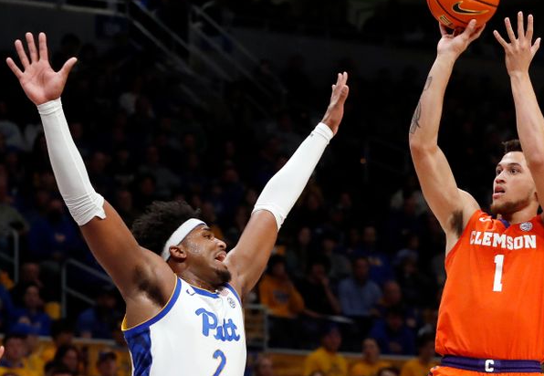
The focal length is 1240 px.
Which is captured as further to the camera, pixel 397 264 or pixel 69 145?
pixel 397 264

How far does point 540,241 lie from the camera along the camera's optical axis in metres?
5.84

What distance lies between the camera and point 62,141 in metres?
4.56

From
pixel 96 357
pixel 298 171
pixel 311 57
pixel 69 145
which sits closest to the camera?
pixel 69 145

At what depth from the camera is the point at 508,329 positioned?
5655 mm

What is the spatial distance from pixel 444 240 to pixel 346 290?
7.47 feet

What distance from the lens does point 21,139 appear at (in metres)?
14.7

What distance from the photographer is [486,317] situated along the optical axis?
5684 mm

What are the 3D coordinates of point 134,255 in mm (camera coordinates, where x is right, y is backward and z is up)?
(-521, -4734, -258)

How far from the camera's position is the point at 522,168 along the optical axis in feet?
19.5

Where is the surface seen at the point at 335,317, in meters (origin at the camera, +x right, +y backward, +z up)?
(0.69, -13.52, -1.40)

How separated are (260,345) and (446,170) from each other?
7.21 metres

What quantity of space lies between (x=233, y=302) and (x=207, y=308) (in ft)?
0.64

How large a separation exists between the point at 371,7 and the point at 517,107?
1841cm

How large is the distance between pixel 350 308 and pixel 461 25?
26.6 ft

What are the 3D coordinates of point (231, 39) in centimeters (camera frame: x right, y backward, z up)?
(-63, -1914, 229)

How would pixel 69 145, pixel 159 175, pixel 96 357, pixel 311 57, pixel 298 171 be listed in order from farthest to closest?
pixel 311 57
pixel 159 175
pixel 96 357
pixel 298 171
pixel 69 145

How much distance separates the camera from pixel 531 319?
569 centimetres

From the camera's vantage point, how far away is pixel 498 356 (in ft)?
18.5

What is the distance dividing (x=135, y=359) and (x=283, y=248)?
31.5 ft

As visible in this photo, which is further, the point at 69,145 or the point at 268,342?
the point at 268,342

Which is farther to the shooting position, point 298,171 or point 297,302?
point 297,302

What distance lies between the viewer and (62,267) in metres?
12.7
